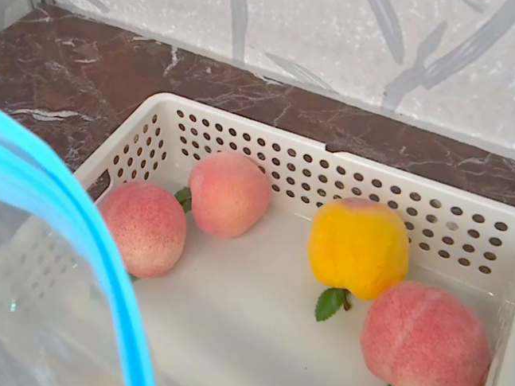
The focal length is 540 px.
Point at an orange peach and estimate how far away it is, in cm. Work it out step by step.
Pixel: (228, 184)
Edges: (197, 223), (256, 164)
Size in pixels = √((256 - 197)² + (223 - 164)²) = 83 px
Actual size ≈ 7.1 cm
Distance = focal length · actual size / size in pixels = 540 · 7.1 / 83 = 46.2 cm
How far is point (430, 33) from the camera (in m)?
0.54
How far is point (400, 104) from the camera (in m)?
0.60
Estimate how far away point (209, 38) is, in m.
0.74
